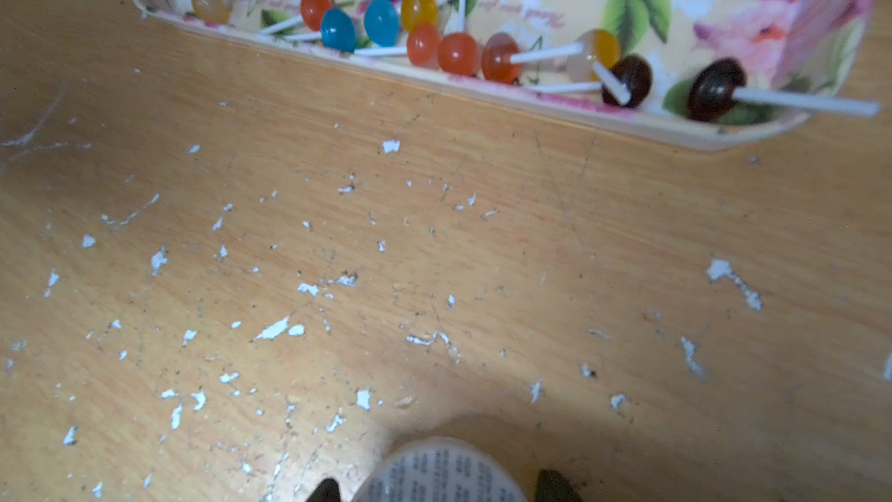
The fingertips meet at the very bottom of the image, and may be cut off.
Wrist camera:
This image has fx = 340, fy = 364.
Is the flowered tray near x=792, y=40 right of the gripper or left of it?
Right.
Forward distance along the tool axis, fingertips to the flowered tray? Answer in inches.
About 2.4 inches.
Estimate the vertical offset, in the gripper's own frame, from the end-effector axis to the flowered tray. Answer in inches.
Up by 4.2 inches.
